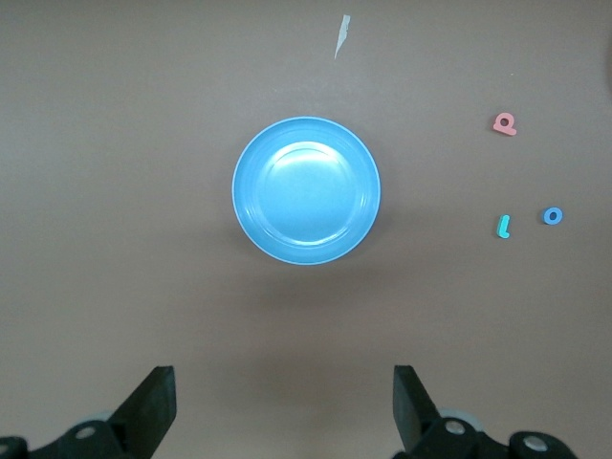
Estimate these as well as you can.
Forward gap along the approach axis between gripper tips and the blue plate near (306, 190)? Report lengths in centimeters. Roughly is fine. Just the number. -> 36
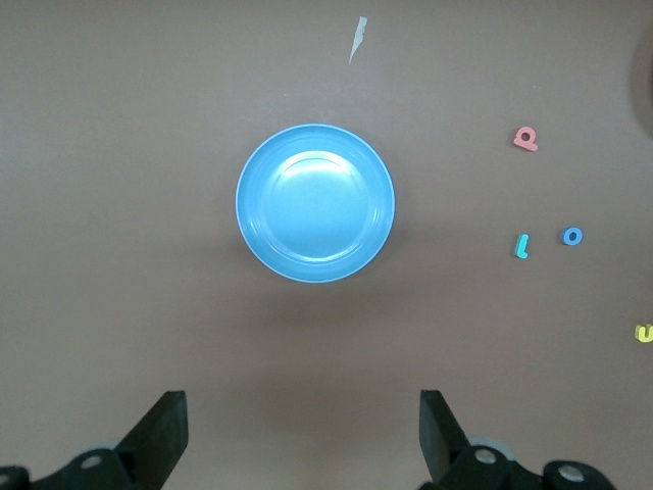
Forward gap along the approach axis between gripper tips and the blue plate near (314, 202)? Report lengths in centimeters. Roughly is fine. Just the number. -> 36
